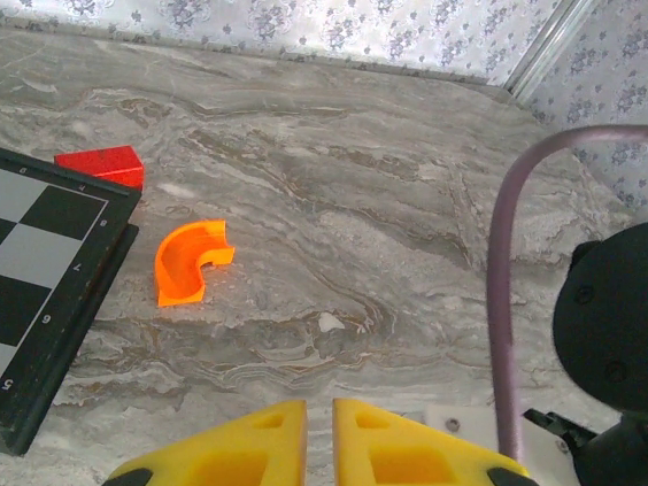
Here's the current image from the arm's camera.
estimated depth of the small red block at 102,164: 34.9 centimetres
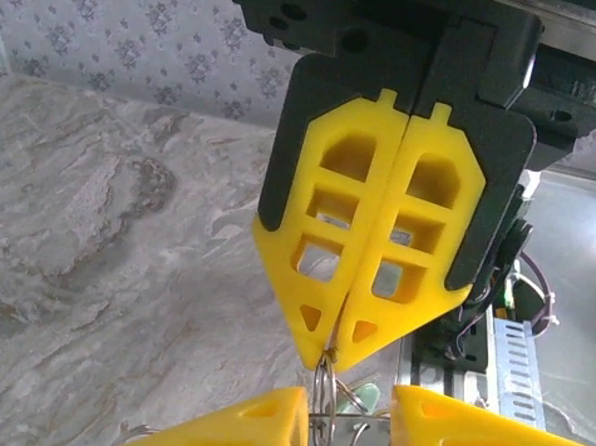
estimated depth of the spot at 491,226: 10.5 centimetres
